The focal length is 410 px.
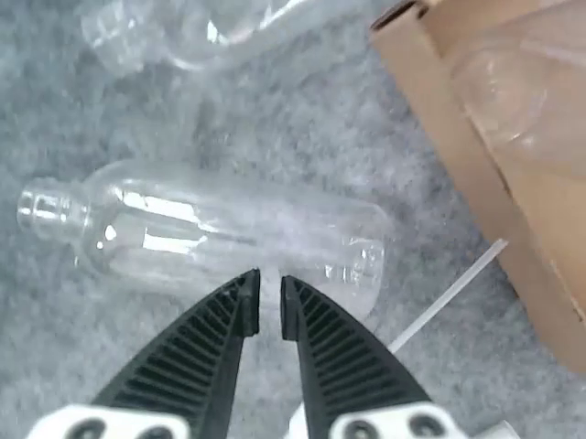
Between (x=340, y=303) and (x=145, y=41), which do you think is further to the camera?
(x=340, y=303)

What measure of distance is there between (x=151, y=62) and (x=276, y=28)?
0.144 feet

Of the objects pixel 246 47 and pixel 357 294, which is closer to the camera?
pixel 246 47

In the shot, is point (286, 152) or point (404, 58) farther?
point (286, 152)

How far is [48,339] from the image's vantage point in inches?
6.48

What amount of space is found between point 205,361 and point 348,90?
102mm

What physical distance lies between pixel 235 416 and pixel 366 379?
0.109 meters

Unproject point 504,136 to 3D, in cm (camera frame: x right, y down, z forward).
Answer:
(7.5, -3.1, 15.3)

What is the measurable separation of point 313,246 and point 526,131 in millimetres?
90

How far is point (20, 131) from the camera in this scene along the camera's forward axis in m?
0.145

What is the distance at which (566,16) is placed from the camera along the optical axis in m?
0.143

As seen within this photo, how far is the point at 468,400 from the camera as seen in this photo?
0.180 meters

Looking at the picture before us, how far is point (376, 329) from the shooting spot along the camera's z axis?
170mm

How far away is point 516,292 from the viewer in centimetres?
16.7

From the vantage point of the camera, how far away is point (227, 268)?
0.527 feet

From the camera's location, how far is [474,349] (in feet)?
0.573

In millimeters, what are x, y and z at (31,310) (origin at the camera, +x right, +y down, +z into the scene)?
(-105, 35, 161)

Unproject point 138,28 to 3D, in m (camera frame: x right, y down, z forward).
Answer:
(-0.055, -0.064, 0.139)

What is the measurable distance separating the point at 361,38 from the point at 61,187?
119 mm

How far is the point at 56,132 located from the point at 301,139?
86mm

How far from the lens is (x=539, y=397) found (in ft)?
0.597
